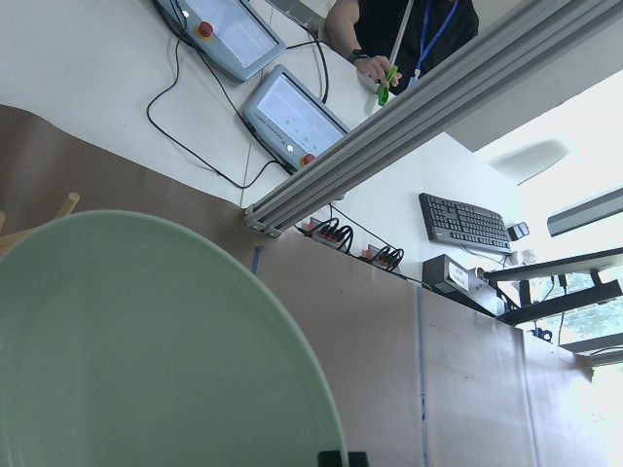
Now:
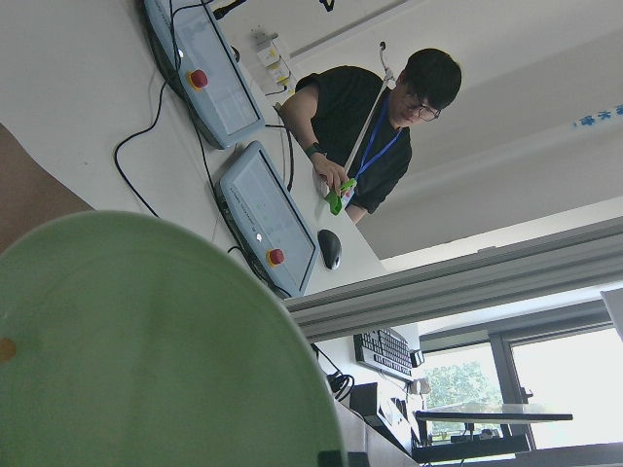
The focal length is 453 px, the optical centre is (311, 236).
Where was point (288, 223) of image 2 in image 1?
[325, 130]
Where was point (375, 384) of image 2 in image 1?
[442, 256]
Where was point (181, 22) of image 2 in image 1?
out of view
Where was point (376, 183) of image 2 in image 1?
hidden
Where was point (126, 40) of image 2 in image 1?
[139, 19]
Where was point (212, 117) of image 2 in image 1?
[226, 57]
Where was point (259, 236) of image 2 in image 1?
[290, 148]
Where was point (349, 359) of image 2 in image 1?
[420, 238]
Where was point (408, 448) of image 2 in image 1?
[497, 311]
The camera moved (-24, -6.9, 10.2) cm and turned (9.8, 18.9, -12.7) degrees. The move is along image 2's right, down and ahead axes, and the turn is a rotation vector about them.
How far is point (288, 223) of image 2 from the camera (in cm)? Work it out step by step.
In image 1: (325, 130)
Lens distortion: small
Corrected for the turn = (325, 130) rotated by (-9.8, -18.9, 12.7) degrees = (189, 196)
Disparity in x = 189 − 288 = -99 px
Pixels from centre = 189 − 311 = -122 px
Depth = (focal length × move right − pixels from centre × move ahead) ÷ disparity = (453 × (-24) − (-122) × 10.2) ÷ (-99) = (-10872 − (-1244.4)) ÷ (-99) = -9627.6 ÷ (-99) = 97.2 cm
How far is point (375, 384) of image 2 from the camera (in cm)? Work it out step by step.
In image 1: (442, 256)
Lens distortion: small
Corrected for the turn = (442, 256) rotated by (-9.8, -18.9, 12.7) degrees = (275, 345)
Disparity in x = 275 − 375 = -100 px
Pixels from centre = 275 − 311 = -36 px
Depth = (focal length × move right − pixels from centre × move ahead) ÷ disparity = (453 × (-24) − (-36) × 10.2) ÷ (-100) = (-10872 − (-367.2)) ÷ (-100) = -10504.8 ÷ (-100) = 105.0 cm
